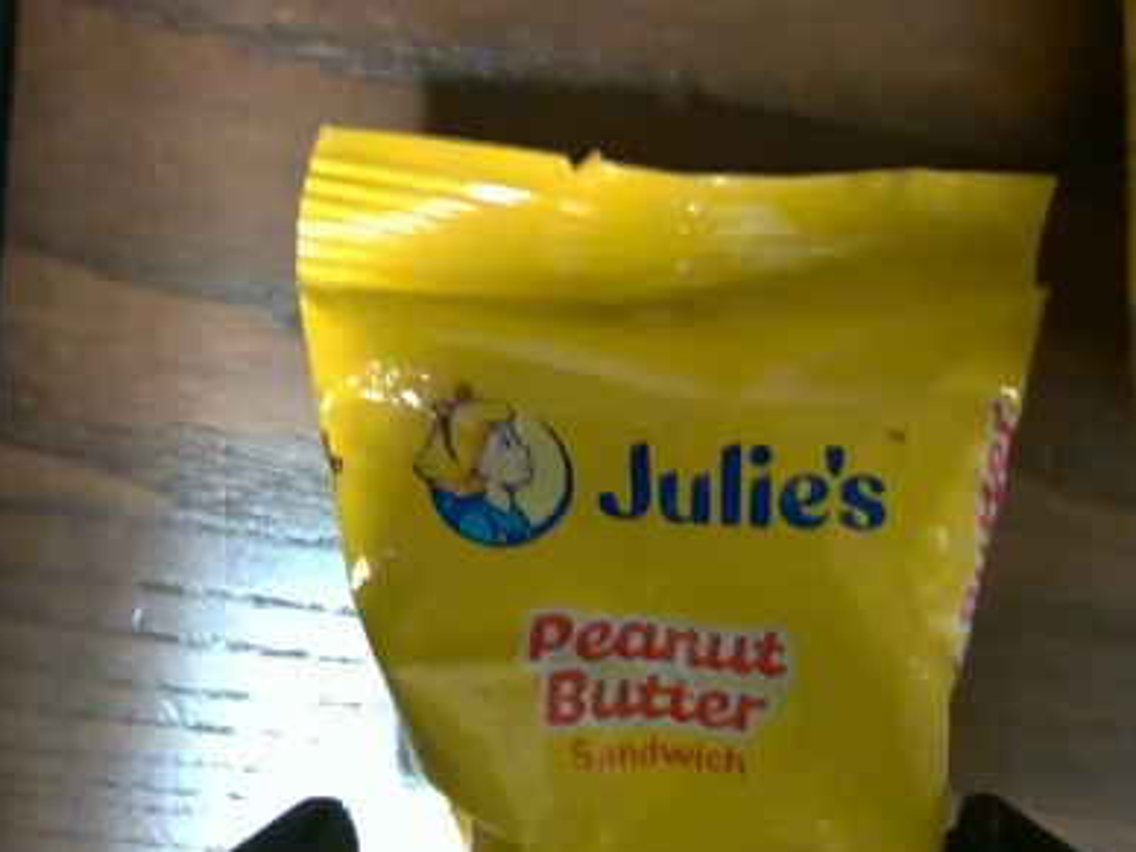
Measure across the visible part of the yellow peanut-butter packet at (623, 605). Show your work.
Actual size ≈ 5.2 cm
Edge pixels: (351, 587), (967, 629)
Size in pixels = √((967 - 351)² + (629 - 587)²) = 617 px
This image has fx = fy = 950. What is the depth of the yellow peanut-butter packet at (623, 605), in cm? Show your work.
Depth = focal length × actual size / size in pixels = 950 × 5.2 / 617 = 8.0 cm
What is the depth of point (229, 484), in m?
0.10
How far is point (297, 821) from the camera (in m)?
0.09
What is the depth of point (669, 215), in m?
0.08
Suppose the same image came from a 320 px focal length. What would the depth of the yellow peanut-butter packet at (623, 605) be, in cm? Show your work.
Depth = focal length × actual size / size in pixels = 320 × 5.2 / 617 = 2.7 cm
